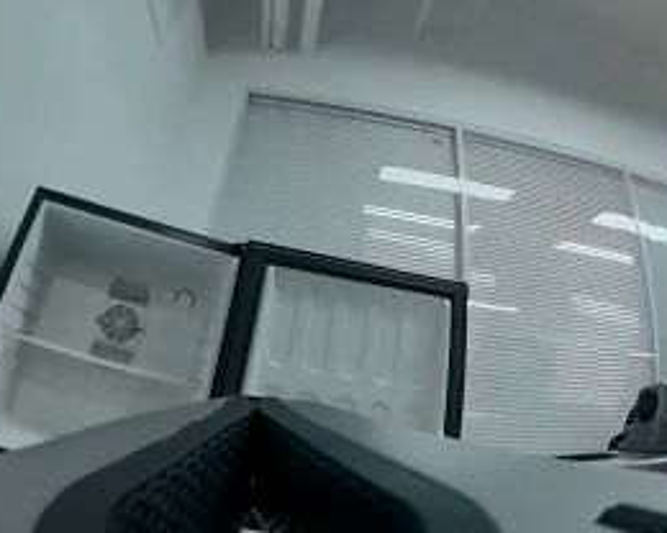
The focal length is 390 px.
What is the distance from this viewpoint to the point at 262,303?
64.0 centimetres

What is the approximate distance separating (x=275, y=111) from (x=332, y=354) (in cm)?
152.4

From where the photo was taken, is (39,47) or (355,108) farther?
(355,108)

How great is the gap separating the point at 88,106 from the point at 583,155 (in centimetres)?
243.4

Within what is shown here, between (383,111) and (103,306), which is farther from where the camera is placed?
(383,111)

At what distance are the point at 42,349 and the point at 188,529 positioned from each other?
82.6cm

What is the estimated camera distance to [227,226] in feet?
5.258

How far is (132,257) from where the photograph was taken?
29.14 inches

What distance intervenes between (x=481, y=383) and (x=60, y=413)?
1517mm

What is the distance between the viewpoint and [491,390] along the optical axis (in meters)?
1.624

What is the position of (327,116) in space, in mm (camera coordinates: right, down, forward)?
(-15, -755, 1878)

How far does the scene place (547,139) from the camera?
2.057 metres

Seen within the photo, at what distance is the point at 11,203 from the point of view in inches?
26.50

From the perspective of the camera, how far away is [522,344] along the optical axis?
170.1cm

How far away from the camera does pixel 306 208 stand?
5.598 feet

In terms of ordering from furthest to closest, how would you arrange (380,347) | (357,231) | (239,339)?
(357,231) > (380,347) > (239,339)

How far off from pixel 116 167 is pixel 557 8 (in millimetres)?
3025

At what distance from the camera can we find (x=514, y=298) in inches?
69.11

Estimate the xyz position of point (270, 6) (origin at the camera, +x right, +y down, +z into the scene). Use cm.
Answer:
(-27.3, -131.9, 168.3)

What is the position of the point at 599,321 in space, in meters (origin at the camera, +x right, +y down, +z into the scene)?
(1.292, 0.290, 1.802)

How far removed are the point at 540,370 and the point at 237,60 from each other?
213.6 cm

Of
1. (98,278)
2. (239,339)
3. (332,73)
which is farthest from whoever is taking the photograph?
(332,73)

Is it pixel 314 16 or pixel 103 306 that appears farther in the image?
pixel 314 16
